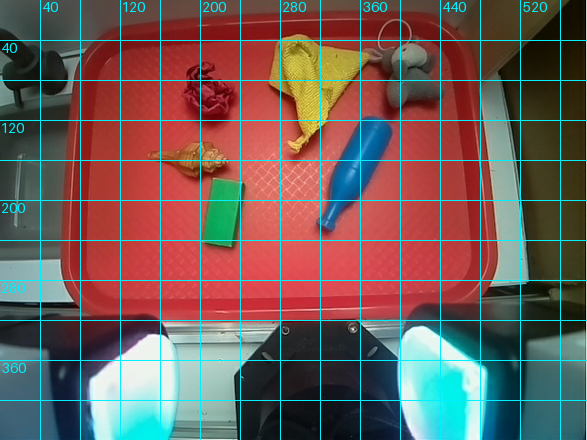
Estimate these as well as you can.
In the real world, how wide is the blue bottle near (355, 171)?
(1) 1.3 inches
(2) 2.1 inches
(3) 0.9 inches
1

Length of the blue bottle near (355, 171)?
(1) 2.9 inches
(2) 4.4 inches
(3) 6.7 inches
2

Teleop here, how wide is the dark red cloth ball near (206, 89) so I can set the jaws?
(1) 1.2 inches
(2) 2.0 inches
2

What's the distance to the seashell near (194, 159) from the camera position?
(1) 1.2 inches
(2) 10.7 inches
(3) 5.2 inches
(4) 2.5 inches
2

